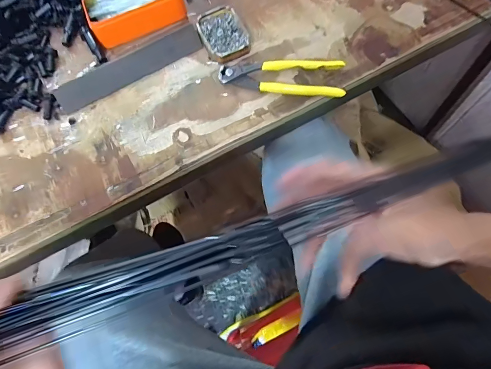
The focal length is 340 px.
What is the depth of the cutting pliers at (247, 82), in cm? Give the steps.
Edges: (221, 83), (335, 87)
True size parallel to the image plane ≈ 15.4 cm
Apparent size = √((335 - 221)² + (87 - 83)²) = 114 px
Distance = focal length · true size / apparent size = 340 · 15.4 / 114 = 45.9 cm
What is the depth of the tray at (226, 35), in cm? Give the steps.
Edges: (212, 9), (237, 59)
True size parallel to the image plane ≈ 8.1 cm
Apparent size = √((237 - 212)² + (59 - 9)²) = 56 px
Distance = focal length · true size / apparent size = 340 · 8.1 / 56 = 49.2 cm
